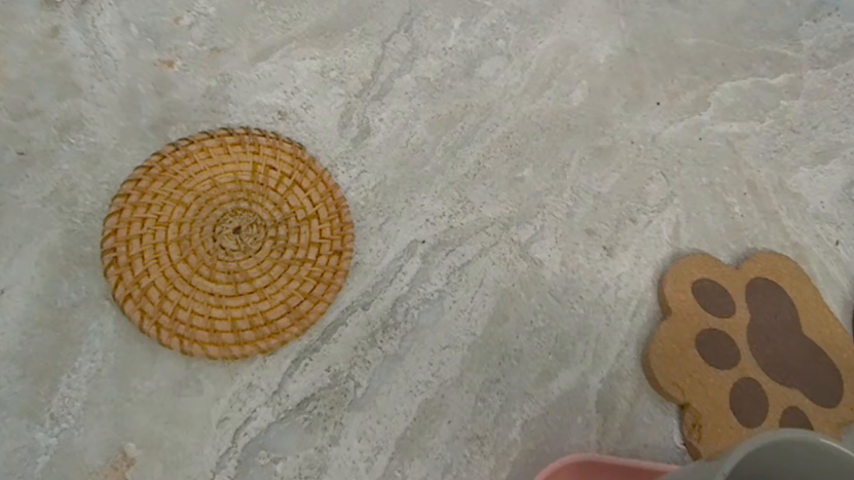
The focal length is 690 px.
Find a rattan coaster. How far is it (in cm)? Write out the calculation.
Pixel: (227, 233)
Edges: (141, 329), (313, 158)
Size in the image = √((313 − 141)² + (329 − 158)²) = 243 px
Real size ≈ 10.1 cm
Distance = focal length × real size ÷ size in the image = 690 × 10.1 ÷ 243 = 28.7 cm
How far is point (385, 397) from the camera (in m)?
0.294
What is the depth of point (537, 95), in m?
0.401
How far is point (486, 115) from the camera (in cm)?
38.3
